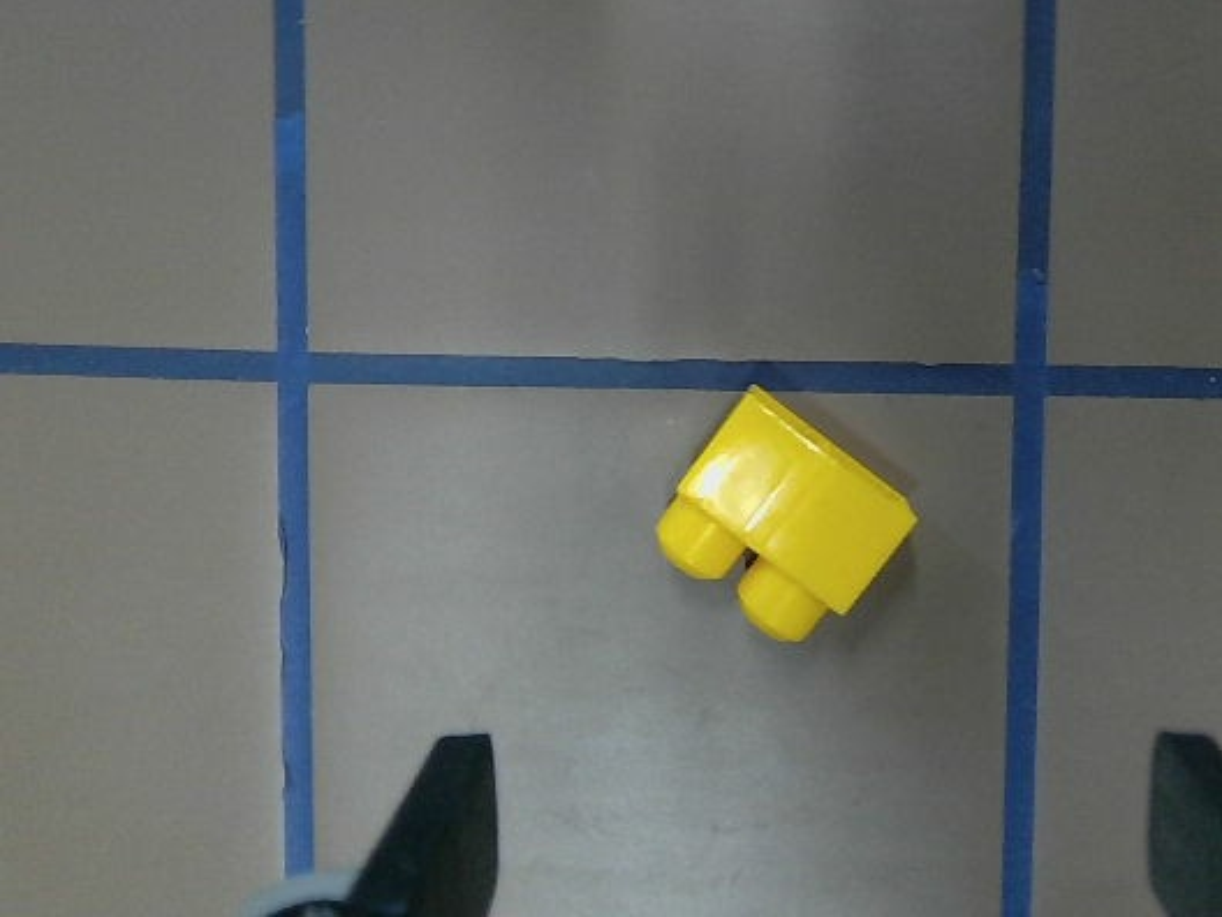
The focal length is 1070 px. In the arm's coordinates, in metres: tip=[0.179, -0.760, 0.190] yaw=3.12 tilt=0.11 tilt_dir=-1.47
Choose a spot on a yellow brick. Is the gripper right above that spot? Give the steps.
Yellow brick: at (788, 519)
Where the gripper would land: (801, 555)
Gap right in the image ≈ -0.004 m
Gap up in the image ≈ 0.011 m
Image right, in the arm's axes = (cos(yaw), sin(yaw)) = (cos(3.12), sin(3.12)) = (-1.000, 0.022)
Image up, in the arm's axes = (-sin(yaw), cos(yaw)) = (-0.022, -1.000)
Move = gap right × image right + gap up × image up = -0.004 × (-1.000, 0.022) + 0.011 × (-0.022, -1.000) = (0.004, -0.011) m
Goal = tip + move = (0.179, -0.760) + (0.004, -0.011) = (0.183, -0.771) m
Distance to move = √(0.004² + (-0.011)²) = 0.012 m
Lined up (within 0.02 m)? 0.012 < 0.02, so yes
